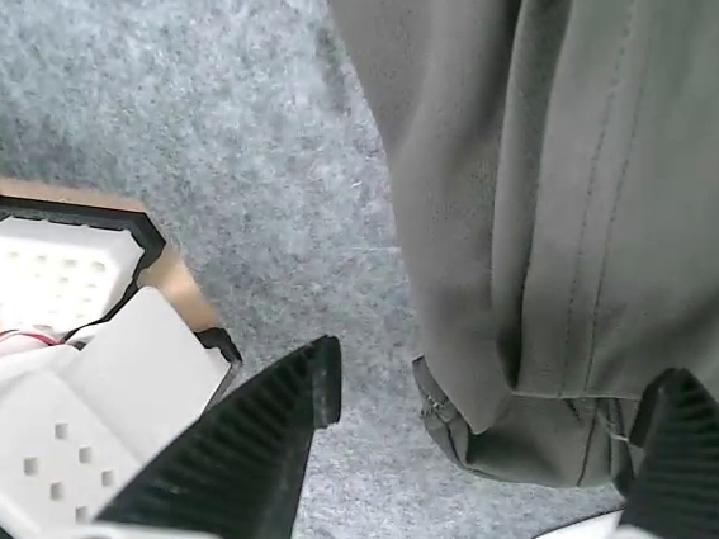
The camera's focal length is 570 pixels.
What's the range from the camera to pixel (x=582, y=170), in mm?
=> That's 149 mm.
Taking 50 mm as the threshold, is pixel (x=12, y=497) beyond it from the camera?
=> Yes
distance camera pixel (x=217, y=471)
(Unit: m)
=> I'd estimate 0.091 m.
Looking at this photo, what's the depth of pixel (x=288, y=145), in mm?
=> It's roughly 177 mm from the lens.
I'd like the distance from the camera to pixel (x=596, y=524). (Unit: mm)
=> Its depth is about 229 mm.
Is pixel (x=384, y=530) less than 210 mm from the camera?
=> No
